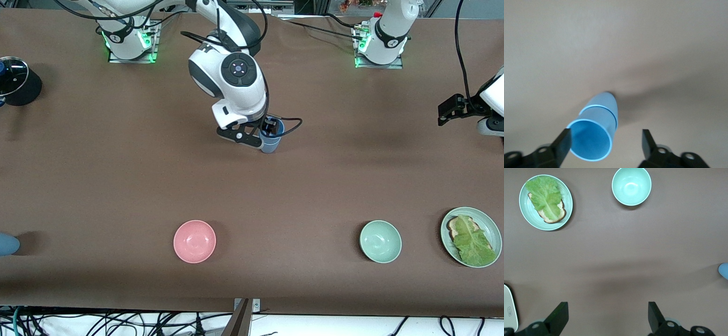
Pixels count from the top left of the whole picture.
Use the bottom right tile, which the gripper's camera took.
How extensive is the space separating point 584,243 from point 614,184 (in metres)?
0.242

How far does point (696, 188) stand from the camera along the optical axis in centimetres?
50.4

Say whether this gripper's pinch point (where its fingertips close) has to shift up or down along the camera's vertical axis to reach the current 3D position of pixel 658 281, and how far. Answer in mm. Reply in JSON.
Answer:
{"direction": "down", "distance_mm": 52}

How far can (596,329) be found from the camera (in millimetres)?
598

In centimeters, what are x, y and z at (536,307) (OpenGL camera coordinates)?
(-35.0, -23.5, -58.5)

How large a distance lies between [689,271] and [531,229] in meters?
0.660

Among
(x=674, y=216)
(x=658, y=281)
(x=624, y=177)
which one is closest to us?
(x=624, y=177)

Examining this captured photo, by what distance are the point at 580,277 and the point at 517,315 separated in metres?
0.331

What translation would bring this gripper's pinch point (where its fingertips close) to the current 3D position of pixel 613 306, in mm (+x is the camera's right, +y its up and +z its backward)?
(-4, -168, -416)

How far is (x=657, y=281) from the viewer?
56.1 centimetres

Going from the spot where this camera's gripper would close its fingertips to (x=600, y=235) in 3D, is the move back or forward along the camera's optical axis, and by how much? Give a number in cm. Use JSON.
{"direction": "forward", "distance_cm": 37.0}

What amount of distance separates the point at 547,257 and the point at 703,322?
2.355 feet

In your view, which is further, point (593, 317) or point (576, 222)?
point (593, 317)

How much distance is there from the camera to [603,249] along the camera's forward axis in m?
0.543

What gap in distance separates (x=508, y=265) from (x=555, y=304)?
9.82 inches

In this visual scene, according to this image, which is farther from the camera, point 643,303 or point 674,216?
point 643,303

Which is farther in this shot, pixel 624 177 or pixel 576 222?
pixel 576 222

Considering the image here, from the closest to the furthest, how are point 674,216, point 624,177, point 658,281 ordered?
point 624,177, point 674,216, point 658,281

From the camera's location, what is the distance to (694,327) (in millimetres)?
99

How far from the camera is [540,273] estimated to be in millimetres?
561

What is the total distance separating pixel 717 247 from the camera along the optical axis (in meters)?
0.537

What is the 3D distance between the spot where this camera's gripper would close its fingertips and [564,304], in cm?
5.1

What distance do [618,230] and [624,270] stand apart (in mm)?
164

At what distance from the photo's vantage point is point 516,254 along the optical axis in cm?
55.0

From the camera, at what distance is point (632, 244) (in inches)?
21.21

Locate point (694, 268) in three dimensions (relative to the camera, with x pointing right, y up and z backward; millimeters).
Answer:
(318, -63, -551)

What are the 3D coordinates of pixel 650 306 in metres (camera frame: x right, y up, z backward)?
(0.034, -0.055, -0.141)
